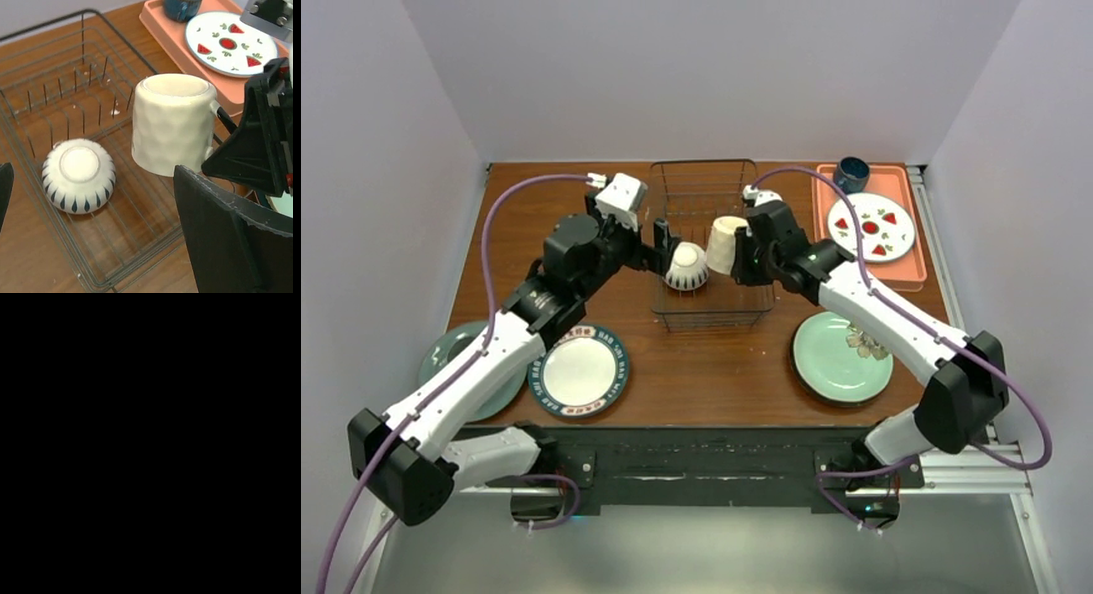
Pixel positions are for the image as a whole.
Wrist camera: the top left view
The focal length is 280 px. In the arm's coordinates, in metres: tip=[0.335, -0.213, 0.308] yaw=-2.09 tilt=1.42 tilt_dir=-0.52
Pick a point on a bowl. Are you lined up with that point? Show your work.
Bowl: at (79, 176)
Spot straight below the gripper: (88, 255)
Offset right in the image ≈ -0.014 m
Offset up in the image ≈ 0.087 m
Image right, in the arm's axes = (cos(yaw), sin(yaw)) = (cos(-2.09), sin(-2.09)) = (-0.496, -0.868)
Image up, in the arm's axes = (-sin(yaw), cos(yaw)) = (0.868, -0.496)
Move = offset right · image right + offset up · image up = -0.014 · (-0.496, -0.868) + 0.087 · (0.868, -0.496) = (0.082, -0.031) m
New position = tip + move = (0.335, -0.213) + (0.082, -0.031) = (0.417, -0.244) m
Length of the move = √(0.082² + (-0.031)²) = 0.088 m
Lined up (within 0.02 m)? 0.088 ≥ 0.02, so no
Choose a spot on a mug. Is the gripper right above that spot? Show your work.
Mug: at (174, 123)
Spot straight below the gripper: (88, 255)
Offset right in the image ≈ 0.076 m
Offset up in the image ≈ 0.083 m
Image right, in the arm's axes = (cos(yaw), sin(yaw)) = (cos(-2.09), sin(-2.09)) = (-0.496, -0.868)
Image up, in the arm's axes = (-sin(yaw), cos(yaw)) = (0.868, -0.496)
Move = offset right · image right + offset up · image up = 0.076 · (-0.496, -0.868) + 0.083 · (0.868, -0.496) = (0.034, -0.107) m
New position = tip + move = (0.335, -0.213) + (0.034, -0.107) = (0.369, -0.320) m
Length of the move = √(0.034² + (-0.107)²) = 0.112 m
Lined up (within 0.02 m)? 0.112 ≥ 0.02, so no
